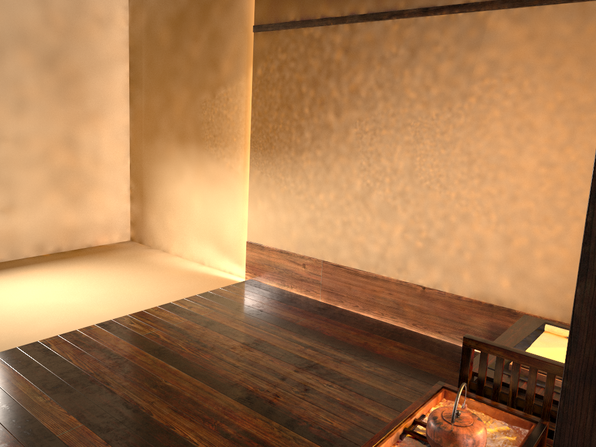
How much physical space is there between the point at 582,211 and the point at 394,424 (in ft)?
5.41

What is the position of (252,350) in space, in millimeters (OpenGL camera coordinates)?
(-263, -830, -3014)

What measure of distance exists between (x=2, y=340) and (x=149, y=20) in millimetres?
3201

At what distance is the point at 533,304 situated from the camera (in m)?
2.93

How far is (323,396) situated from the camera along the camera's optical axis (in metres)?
2.55

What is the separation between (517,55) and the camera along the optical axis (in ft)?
9.35

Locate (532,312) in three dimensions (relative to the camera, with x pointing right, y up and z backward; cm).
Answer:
(134, -59, -293)

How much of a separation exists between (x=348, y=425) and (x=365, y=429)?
8cm

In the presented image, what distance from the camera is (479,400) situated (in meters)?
2.01

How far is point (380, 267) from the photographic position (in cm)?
355

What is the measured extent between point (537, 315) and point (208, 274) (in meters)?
2.70

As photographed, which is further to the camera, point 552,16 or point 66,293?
point 66,293

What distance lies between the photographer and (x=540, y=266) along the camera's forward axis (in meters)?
2.88

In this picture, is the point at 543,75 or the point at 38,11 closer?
the point at 543,75

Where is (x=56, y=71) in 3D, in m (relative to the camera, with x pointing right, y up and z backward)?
(-2.18, 1.23, -4.66)

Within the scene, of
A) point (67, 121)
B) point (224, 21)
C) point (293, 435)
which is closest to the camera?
point (293, 435)

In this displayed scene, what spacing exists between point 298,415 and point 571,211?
5.83 feet

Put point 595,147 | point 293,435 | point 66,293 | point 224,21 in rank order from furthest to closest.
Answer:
point 224,21 > point 66,293 > point 595,147 > point 293,435

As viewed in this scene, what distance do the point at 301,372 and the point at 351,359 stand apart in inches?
13.3

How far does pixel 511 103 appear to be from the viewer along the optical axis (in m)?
2.89

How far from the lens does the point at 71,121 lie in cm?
483

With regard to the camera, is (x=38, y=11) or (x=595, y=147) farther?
(x=38, y=11)

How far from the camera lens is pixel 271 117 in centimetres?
404
